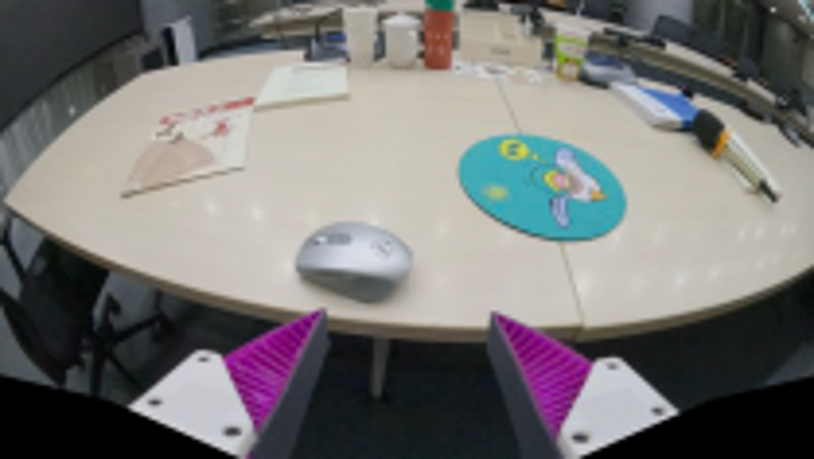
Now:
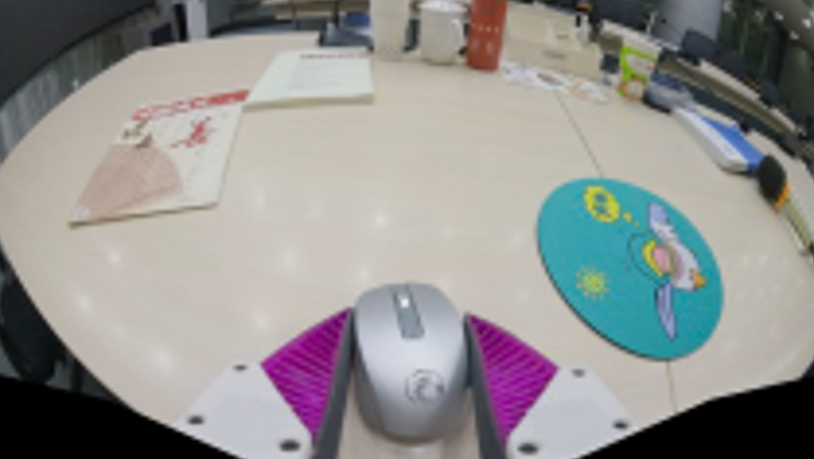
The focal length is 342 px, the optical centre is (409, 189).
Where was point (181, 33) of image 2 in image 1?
[170, 56]
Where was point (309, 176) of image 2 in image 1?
[306, 146]
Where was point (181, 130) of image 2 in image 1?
[206, 127]
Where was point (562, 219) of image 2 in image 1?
[479, 159]
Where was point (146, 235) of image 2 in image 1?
[193, 190]
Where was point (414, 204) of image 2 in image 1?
[376, 156]
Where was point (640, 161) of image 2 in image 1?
[560, 123]
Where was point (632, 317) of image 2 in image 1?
[527, 212]
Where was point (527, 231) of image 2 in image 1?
[451, 166]
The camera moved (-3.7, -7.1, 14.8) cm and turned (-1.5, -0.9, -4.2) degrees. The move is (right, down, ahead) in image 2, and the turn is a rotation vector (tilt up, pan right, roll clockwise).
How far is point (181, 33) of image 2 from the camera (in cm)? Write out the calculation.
Same point in image 1: (170, 56)
Lens distortion: too large to triangulate
Estimated depth ≈ 319.3 cm
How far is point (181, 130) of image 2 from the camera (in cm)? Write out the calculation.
Same point in image 1: (206, 127)
Lens distortion: too large to triangulate
Estimated depth ≈ 37.3 cm
